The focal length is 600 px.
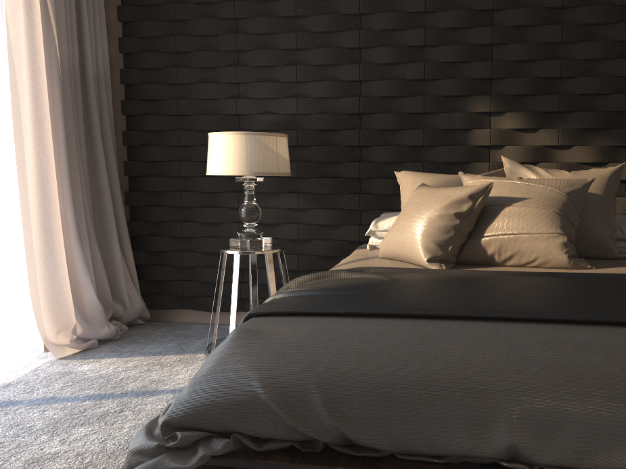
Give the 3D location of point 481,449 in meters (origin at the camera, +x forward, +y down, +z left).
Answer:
(1.48, 0.55, -0.43)

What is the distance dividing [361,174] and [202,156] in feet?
3.46

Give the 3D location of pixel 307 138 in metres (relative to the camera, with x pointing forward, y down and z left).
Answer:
(3.79, -0.61, 0.03)

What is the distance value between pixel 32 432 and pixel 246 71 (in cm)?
236

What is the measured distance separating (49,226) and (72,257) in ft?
0.75

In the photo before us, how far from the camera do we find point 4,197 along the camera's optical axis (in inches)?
125

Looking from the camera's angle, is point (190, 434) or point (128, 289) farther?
point (128, 289)

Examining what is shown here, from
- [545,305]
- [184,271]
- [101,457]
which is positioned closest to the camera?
[545,305]

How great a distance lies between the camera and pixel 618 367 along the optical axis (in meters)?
1.45

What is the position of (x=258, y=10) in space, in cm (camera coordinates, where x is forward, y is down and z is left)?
(381, -141, 33)

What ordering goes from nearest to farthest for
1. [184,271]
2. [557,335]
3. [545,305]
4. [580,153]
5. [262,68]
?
1. [557,335]
2. [545,305]
3. [580,153]
4. [262,68]
5. [184,271]

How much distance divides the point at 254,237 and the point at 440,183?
109 centimetres

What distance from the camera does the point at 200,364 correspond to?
3297 millimetres

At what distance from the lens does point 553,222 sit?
2466 millimetres

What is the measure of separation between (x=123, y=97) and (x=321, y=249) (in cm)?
170

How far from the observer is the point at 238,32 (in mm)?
3881

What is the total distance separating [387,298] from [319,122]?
2.05 m

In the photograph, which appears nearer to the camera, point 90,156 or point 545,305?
point 545,305

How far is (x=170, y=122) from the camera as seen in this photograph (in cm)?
405

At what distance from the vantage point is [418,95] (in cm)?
360

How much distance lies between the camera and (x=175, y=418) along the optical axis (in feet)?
5.57

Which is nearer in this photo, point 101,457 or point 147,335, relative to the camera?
point 101,457

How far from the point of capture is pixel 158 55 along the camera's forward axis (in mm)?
4007
